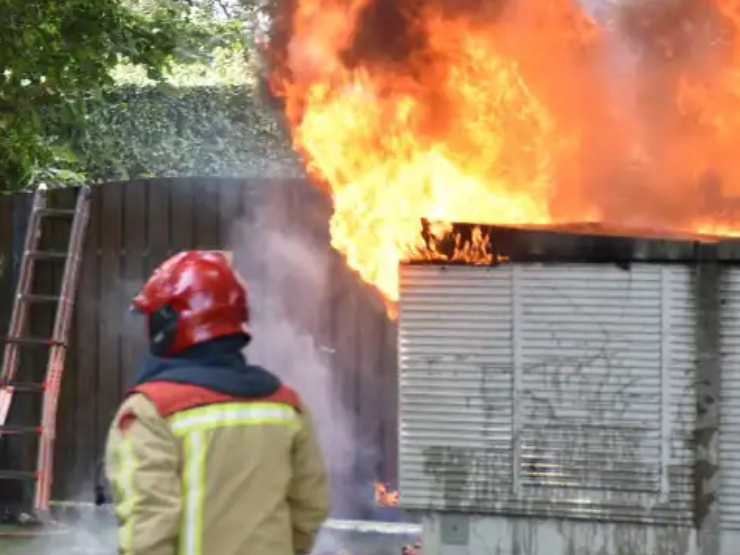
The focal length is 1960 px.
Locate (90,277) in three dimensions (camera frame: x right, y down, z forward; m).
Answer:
(-1.96, 0.00, 13.72)

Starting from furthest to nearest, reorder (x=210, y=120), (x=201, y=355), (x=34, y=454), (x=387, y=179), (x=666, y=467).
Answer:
(x=210, y=120) > (x=34, y=454) > (x=387, y=179) > (x=666, y=467) > (x=201, y=355)

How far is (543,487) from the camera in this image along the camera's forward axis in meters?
9.56

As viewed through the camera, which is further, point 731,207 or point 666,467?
point 731,207

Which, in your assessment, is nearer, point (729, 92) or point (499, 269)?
point (499, 269)

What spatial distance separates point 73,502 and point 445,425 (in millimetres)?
4529

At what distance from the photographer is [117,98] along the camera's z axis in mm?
25567

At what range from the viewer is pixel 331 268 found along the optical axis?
1285 cm

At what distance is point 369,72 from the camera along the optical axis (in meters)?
11.2

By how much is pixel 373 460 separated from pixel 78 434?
7.56ft

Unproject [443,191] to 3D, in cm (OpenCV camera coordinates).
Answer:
(41, -48, 1110)

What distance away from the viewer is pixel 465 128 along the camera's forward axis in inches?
439

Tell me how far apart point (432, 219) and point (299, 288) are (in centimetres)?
279

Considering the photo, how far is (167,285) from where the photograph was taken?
4.51 m

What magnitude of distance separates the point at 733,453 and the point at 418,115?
290cm

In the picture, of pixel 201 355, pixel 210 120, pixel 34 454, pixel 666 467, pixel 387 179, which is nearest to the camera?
pixel 201 355

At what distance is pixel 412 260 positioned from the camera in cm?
991

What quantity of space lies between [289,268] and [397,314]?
2.00 m

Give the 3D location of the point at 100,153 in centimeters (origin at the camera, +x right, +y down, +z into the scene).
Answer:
(-354, -164, 2562)

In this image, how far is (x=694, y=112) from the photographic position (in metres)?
12.2

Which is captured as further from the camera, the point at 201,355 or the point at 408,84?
the point at 408,84

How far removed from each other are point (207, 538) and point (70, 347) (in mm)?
9507

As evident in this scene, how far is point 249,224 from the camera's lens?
517 inches
